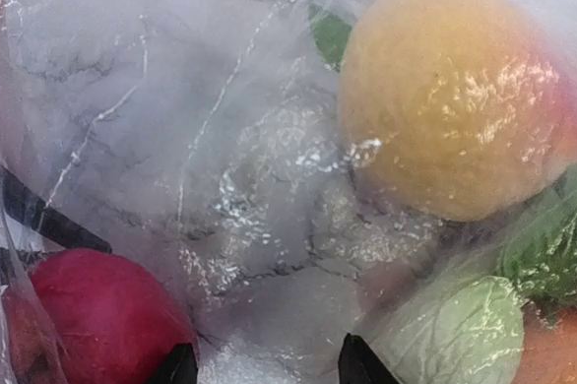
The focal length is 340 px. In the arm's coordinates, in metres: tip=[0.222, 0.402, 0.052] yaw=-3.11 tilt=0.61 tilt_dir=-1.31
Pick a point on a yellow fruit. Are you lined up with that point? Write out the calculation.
Yellow fruit: at (459, 94)
Where the gripper would land if lowered vertically: (281, 320)
Error right in the image: about 0.049 m
Error up in the image: about 0.067 m
Image right, in the arm's axes = (cos(yaw), sin(yaw)) = (cos(-3.11), sin(-3.11)) = (-1.000, -0.032)
Image up, in the arm's axes = (-sin(yaw), cos(yaw)) = (0.032, -1.000)
Move = error right * image right + error up * image up = 0.049 * (-1.000, -0.032) + 0.067 * (0.032, -1.000) = (-0.047, -0.069) m
New position = tip + move = (0.222, 0.402) + (-0.047, -0.069) = (0.175, 0.333) m
Length of the move = sqrt((-0.047)^2 + (-0.069)^2) = 0.083 m
Lined up (within 0.02 m)? 0.083 >= 0.02, so no
